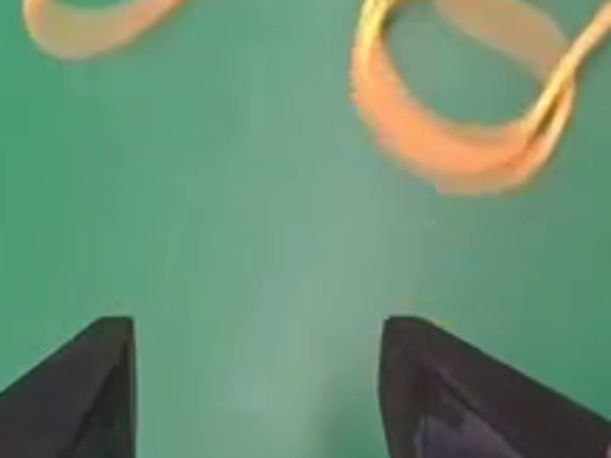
pixel [258, 72] distance from lens ... 18.5cm.
lens-to-pixel [439, 24] distance ... 18.0cm.
camera-to-pixel [335, 346] distance ... 17.0cm.
pixel [550, 171] distance from viewpoint ... 17.0cm.
Distance (pixel [176, 340], pixel [550, 171]) ... 7.5cm.
pixel [536, 267] distance to camera ... 16.7cm.
pixel [222, 134] z distance from camera ... 18.4cm.
